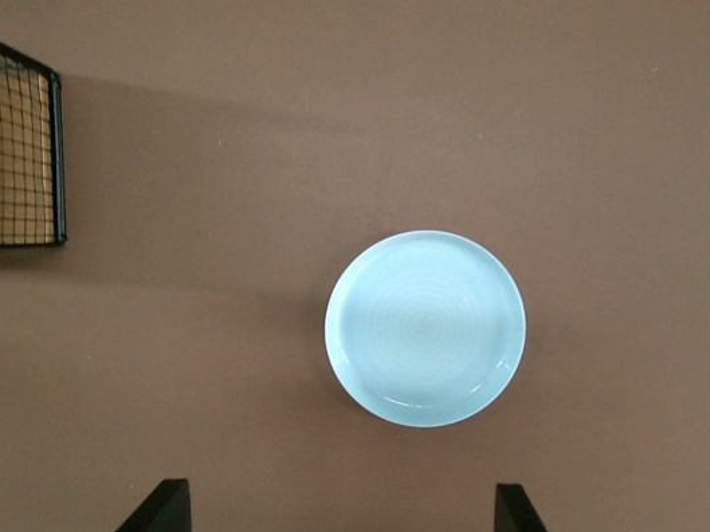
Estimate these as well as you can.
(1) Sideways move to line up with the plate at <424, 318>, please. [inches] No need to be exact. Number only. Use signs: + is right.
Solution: 2
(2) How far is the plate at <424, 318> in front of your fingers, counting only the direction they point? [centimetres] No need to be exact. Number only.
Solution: 33
